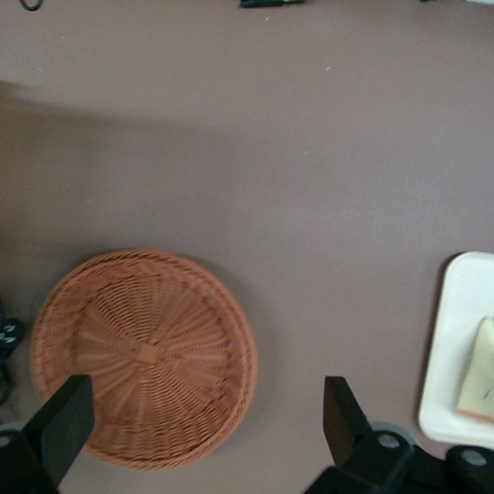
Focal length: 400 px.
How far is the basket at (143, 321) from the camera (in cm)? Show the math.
Physical size ≈ 29.1 cm
Opposite edges: (70, 273), (222, 442)
Size in pixels = √((222 - 70)² + (442 - 273)²) = 227 px
Depth = focal length × physical size / size in pixels = 400 × 29.1 / 227 = 51.3 cm
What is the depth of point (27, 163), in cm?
54.2
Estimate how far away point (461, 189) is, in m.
0.525
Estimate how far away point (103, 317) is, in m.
0.545
